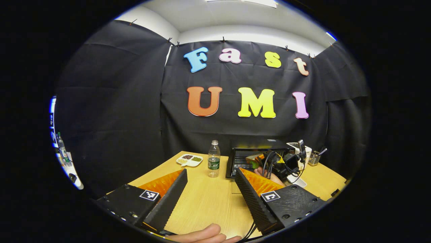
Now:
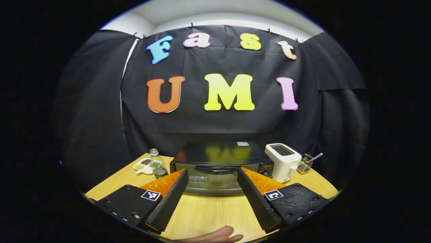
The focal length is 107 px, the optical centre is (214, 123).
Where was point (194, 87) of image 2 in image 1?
[229, 97]
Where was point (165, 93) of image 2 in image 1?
[204, 100]
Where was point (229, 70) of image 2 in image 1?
[257, 84]
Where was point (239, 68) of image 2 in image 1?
[265, 84]
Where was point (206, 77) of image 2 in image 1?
[239, 90]
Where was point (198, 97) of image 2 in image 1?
[232, 105]
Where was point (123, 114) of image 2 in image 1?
[160, 114]
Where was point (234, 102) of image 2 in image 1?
[261, 111]
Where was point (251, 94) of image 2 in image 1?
[273, 105]
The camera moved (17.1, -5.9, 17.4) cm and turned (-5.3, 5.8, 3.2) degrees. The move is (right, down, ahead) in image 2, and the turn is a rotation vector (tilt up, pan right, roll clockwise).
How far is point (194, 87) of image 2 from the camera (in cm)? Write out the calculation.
Same point in image 1: (229, 97)
Lens distortion: too large to triangulate
Depth by eye ≈ 71.5 cm
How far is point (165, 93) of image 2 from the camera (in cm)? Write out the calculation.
Same point in image 1: (204, 100)
Lens distortion: too large to triangulate
Depth by eye ≈ 70.3 cm
